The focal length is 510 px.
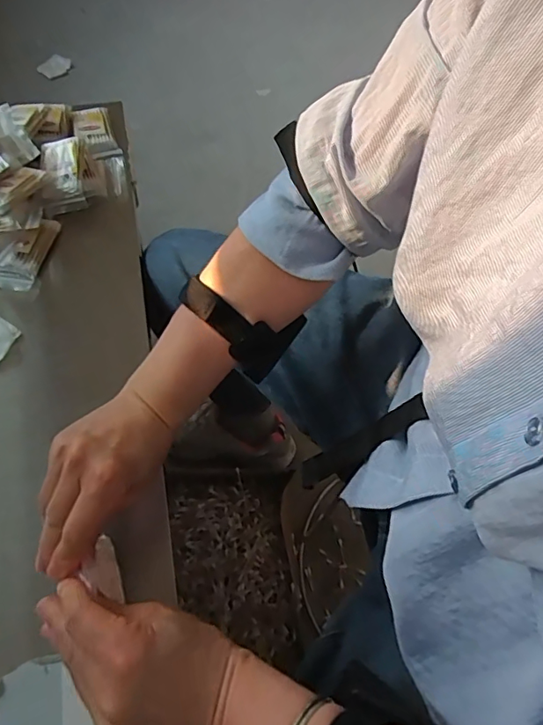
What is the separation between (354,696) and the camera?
32.7 centimetres

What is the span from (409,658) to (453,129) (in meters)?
0.320

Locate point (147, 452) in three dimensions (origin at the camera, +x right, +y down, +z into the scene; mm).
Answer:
(-88, 61, 369)

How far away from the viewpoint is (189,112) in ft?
4.561

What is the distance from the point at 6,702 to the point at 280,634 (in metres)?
0.457

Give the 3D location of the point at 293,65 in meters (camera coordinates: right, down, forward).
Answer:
(0.077, -1.046, 1.683)

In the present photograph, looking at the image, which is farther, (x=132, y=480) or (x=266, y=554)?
(x=266, y=554)

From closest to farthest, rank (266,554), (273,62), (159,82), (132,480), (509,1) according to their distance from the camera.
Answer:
(509,1) < (132,480) < (266,554) < (159,82) < (273,62)

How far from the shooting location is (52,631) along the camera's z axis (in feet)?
1.145

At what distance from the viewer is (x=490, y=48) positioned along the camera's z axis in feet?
0.642

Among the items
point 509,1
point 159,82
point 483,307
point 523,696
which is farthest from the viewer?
point 159,82

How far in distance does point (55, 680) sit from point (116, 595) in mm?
68

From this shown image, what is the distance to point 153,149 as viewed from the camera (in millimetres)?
1241

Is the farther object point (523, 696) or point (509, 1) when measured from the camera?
point (523, 696)

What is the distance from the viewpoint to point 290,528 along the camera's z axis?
0.895m

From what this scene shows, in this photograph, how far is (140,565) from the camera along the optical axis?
472 millimetres

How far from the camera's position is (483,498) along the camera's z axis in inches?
9.29

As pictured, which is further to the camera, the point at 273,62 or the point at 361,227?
the point at 273,62

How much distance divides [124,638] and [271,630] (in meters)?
0.524

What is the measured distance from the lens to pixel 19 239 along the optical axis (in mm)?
535

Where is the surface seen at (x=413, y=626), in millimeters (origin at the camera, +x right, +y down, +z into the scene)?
(87, 160, 344)

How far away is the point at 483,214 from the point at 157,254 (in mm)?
412

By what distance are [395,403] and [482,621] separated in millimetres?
149
